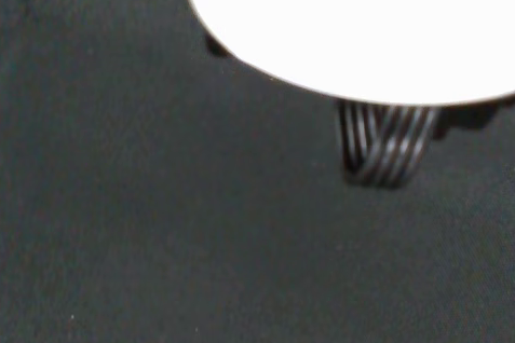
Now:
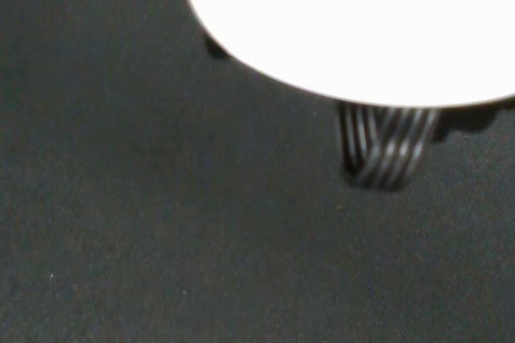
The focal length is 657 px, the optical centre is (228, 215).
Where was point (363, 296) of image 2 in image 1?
[363, 330]
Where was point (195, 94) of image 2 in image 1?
[204, 147]
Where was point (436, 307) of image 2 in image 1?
[432, 340]
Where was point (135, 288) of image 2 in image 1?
[150, 327]
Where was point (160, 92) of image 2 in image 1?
[172, 145]
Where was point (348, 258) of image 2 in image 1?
[348, 295]
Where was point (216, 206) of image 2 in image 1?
[225, 249]
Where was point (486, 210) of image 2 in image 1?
[474, 249]
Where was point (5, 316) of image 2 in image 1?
out of view
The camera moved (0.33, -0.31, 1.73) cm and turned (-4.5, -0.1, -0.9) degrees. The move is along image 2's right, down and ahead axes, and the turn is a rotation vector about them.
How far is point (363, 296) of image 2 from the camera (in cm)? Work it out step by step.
Match in image 1: (363, 330)
Lens distortion: small
Without the rotation = (363, 330) rotated by (4.5, 0.1, 0.9) degrees = (361, 280)
Disparity in y = 280 - 296 = -16 px
Pixels from centre = 280 - 215 = 65 px
Depth = (focal length * move down - pixels from centre * move ahead) / disparity = (657 * (-0.31) - 65 * 1.73) / (-16) = (-203.67 - 112.45) / (-16) = -316.12 / (-16) = 19.8 cm
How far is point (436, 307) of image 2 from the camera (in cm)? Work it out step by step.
Match in image 1: (432, 340)
Lens distortion: small
Without the rotation = (432, 340) rotated by (4.5, 0.1, 0.9) degrees = (429, 290)
Disparity in y = 290 - 307 = -17 px
Pixels from centre = 290 - 215 = 75 px
Depth = (focal length * move down - pixels from centre * move ahead) / disparity = (657 * (-0.31) - 75 * 1.73) / (-17) = (-203.67 - 129.75) / (-17) = -333.42 / (-17) = 19.6 cm
